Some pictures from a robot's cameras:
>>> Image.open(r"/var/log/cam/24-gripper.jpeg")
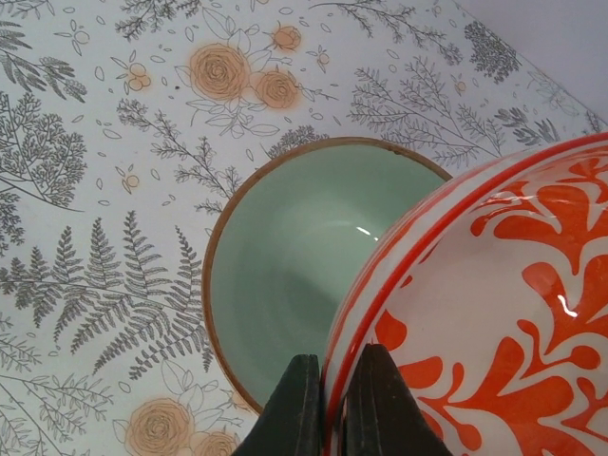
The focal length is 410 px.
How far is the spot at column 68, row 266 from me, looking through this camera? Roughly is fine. I'd estimate 25 centimetres.
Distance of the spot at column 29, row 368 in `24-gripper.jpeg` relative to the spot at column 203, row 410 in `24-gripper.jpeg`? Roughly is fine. Estimated: 11 centimetres.
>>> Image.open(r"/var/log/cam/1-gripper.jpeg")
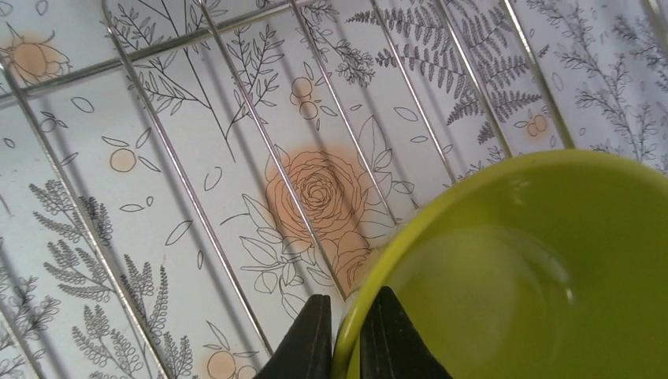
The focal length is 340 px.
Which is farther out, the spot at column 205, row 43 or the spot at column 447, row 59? The spot at column 447, row 59 is deeper.
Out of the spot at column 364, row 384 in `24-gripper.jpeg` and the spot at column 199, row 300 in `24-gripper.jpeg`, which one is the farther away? The more distant is the spot at column 199, row 300 in `24-gripper.jpeg`.
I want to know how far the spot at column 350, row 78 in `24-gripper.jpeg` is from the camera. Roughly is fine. The depth is 30 centimetres.
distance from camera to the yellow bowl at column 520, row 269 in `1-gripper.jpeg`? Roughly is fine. That's 13 centimetres.
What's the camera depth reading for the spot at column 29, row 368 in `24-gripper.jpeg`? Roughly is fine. Its depth is about 25 centimetres.
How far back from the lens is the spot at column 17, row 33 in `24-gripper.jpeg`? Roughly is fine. Approximately 25 centimetres.
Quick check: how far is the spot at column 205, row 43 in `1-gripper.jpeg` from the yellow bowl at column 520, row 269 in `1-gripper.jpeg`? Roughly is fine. The distance is about 16 centimetres.
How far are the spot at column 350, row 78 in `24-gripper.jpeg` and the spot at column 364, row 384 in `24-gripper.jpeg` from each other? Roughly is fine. approx 27 centimetres
